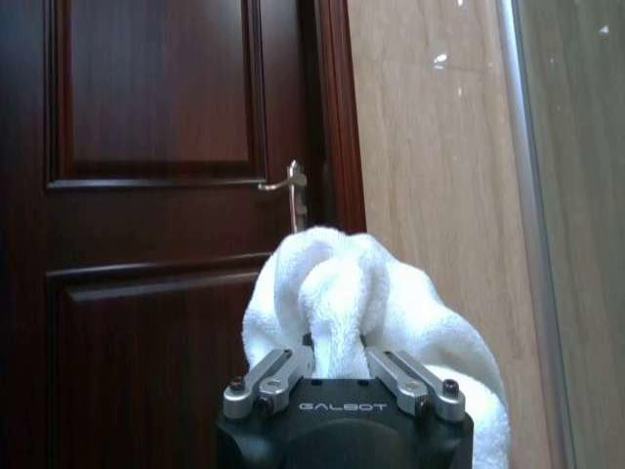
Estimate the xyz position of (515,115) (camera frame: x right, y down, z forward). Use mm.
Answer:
(568, -260, 902)

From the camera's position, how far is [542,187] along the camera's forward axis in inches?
33.76

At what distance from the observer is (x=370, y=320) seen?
20.9 cm

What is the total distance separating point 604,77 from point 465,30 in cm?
51.2

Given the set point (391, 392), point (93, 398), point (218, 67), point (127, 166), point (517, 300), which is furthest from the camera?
point (517, 300)

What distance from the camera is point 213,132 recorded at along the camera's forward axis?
2.485ft

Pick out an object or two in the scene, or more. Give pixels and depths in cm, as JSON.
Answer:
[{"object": "towel", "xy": [361, 314], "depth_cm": 20.3}]

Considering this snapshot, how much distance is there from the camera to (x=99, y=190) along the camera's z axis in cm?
67.3

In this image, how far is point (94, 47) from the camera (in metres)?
0.702

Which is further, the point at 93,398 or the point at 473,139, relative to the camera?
the point at 473,139

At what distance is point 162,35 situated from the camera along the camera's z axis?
0.749m

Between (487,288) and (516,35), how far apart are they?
1.820ft

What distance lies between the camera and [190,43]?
0.767m

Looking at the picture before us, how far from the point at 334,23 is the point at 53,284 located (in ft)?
2.385

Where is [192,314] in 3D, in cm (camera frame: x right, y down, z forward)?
(-26.8, 12.5, 70.6)

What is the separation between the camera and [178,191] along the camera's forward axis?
71.9 centimetres

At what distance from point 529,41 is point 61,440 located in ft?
4.370

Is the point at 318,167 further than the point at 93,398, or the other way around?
the point at 318,167
